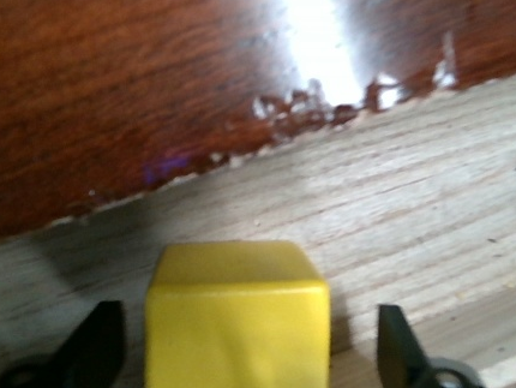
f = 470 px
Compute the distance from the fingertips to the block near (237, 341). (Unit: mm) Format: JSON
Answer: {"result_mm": 51}
